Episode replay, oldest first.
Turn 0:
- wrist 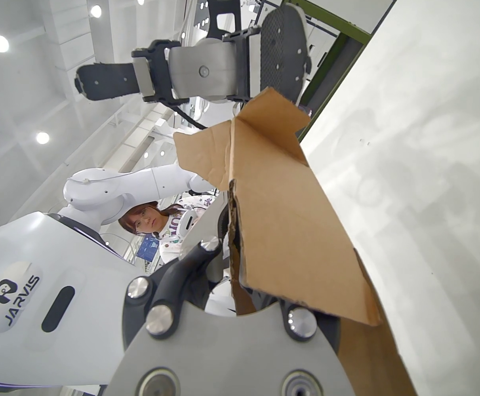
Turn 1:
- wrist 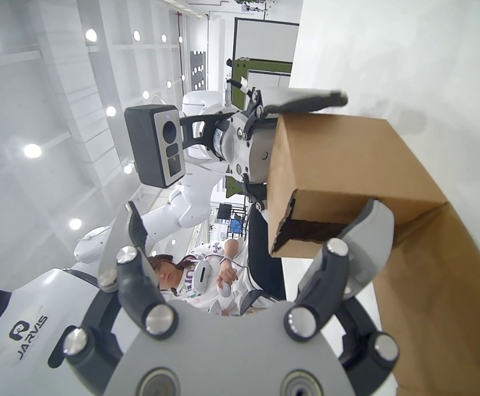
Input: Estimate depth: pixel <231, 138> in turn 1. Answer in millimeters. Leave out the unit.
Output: 195
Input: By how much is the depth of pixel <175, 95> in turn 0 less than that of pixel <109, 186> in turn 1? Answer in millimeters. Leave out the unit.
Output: 4326
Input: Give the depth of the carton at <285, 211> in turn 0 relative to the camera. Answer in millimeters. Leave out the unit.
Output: 89
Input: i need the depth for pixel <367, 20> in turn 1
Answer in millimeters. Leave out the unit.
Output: 144
